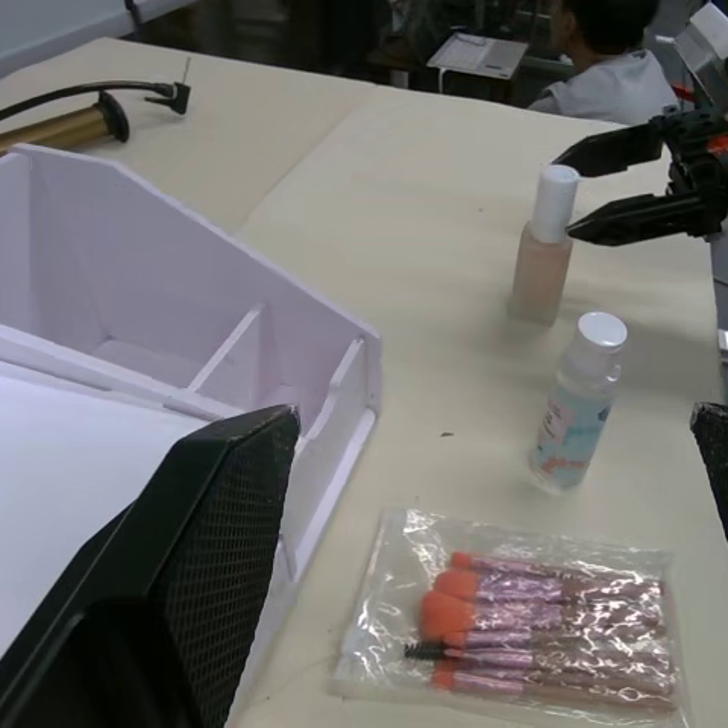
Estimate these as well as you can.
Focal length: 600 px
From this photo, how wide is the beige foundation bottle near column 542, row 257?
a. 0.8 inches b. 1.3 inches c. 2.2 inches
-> b
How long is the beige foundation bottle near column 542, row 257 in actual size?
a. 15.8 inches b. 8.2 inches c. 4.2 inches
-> c
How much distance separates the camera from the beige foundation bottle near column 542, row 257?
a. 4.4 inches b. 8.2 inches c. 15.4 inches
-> c
